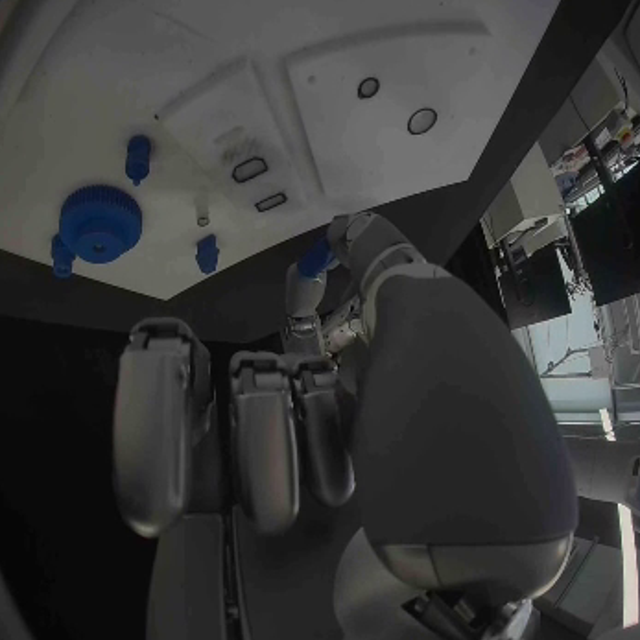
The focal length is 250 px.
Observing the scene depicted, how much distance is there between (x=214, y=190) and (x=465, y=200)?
297 mm

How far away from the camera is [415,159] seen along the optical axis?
181mm

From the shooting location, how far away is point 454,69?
103mm

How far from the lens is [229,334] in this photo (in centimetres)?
55.7

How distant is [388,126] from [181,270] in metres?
0.227

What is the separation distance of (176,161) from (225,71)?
0.193ft

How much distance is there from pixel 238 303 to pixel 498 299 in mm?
1507

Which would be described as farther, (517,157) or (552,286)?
(552,286)

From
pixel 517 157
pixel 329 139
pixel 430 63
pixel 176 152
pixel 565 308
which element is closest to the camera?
pixel 430 63

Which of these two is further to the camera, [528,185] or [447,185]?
[528,185]

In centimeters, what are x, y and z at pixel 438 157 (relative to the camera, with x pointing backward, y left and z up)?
(-18.3, -9.9, 11.6)

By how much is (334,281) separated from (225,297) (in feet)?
0.618

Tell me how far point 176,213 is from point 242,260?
0.110m

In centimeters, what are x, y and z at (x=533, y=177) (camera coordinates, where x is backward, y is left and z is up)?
(-103.0, -125.0, 71.1)

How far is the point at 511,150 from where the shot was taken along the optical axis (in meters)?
0.190

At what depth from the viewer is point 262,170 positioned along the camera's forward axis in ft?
0.512

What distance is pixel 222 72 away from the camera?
94 millimetres

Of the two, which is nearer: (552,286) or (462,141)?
(462,141)

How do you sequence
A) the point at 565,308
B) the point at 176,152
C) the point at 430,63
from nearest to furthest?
the point at 430,63 < the point at 176,152 < the point at 565,308

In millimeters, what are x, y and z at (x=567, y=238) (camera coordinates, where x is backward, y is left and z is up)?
(-1645, -2467, 702)

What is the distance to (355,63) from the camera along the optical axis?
10.0 centimetres

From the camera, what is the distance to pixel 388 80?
110 millimetres

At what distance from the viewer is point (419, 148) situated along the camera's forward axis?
0.168m
